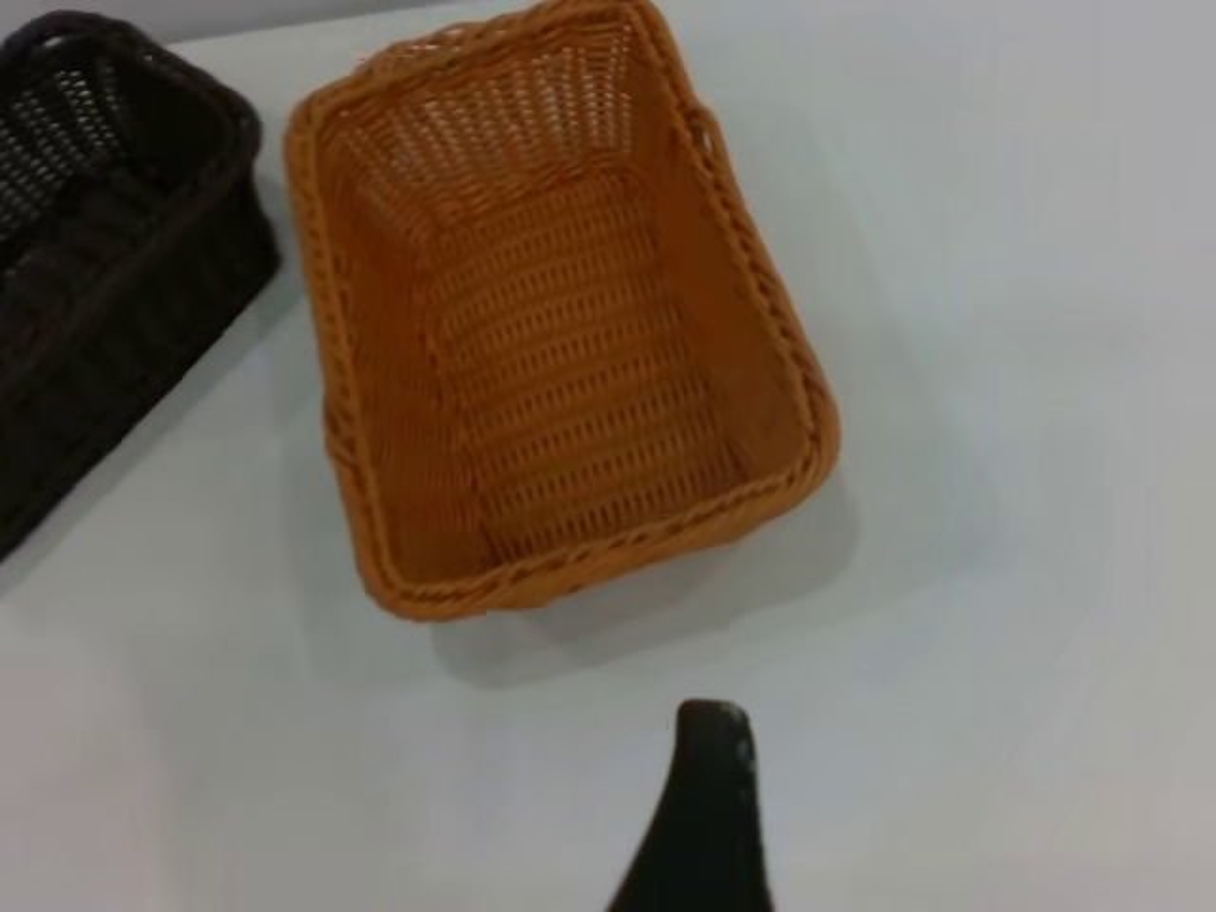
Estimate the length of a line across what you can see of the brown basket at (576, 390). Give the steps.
Actual size ≈ 19.7 cm
Opposite edges: (326, 371), (755, 228)
Size in pixels = sqrt((755 - 326)^2 + (371 - 228)^2) = 452 px
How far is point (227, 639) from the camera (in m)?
0.55
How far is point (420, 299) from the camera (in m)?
0.62
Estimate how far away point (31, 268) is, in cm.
68.5
